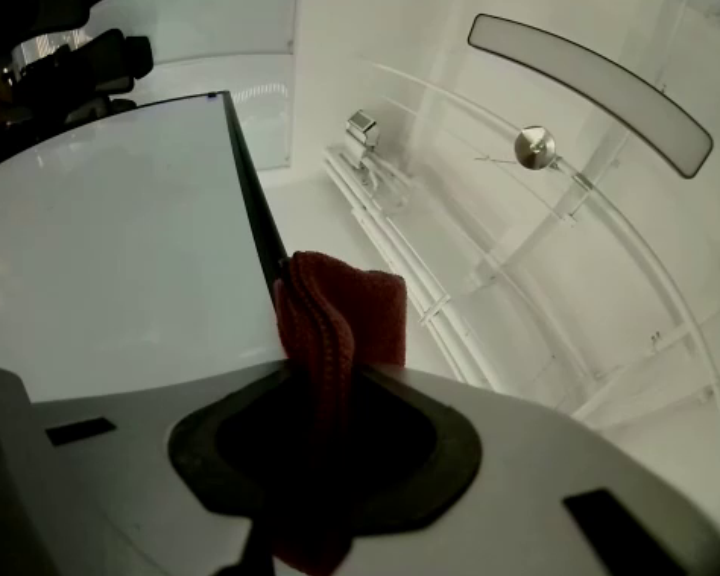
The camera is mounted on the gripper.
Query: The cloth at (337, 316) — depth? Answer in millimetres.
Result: The distance from the camera to the cloth at (337, 316) is 102 millimetres.
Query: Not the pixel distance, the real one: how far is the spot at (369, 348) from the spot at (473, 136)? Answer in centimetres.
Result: The straight-line distance between the spot at (369, 348) and the spot at (473, 136) is 245 centimetres.
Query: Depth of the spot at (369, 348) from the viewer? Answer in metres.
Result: The spot at (369, 348) lies at roughly 0.11 metres from the camera.
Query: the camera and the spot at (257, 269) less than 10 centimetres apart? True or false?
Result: False
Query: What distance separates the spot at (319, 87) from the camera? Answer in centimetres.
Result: From where the picture was taken, the spot at (319, 87) is about 170 centimetres away.
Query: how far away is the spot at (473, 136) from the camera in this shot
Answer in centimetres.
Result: In camera coordinates, the spot at (473, 136) has a depth of 179 centimetres.
